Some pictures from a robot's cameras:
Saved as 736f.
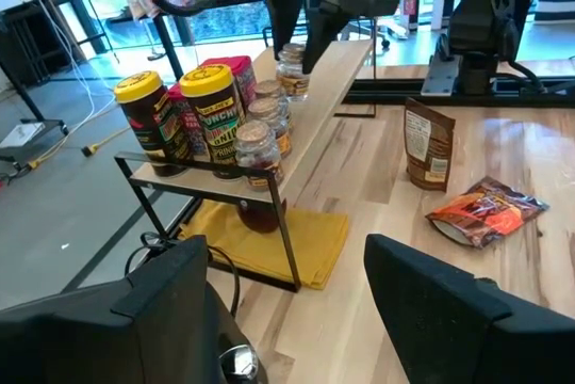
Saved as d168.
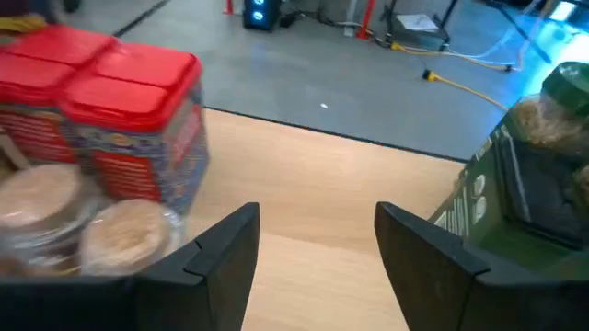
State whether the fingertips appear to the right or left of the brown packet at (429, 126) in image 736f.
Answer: left
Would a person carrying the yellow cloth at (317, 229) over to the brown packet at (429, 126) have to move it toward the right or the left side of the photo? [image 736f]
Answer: right
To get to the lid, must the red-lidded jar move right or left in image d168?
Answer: right
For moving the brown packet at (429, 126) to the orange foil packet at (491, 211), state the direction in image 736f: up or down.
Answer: down
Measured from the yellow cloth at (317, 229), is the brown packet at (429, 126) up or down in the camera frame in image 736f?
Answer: up
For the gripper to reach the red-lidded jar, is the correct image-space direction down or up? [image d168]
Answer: up
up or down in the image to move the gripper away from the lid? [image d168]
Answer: down
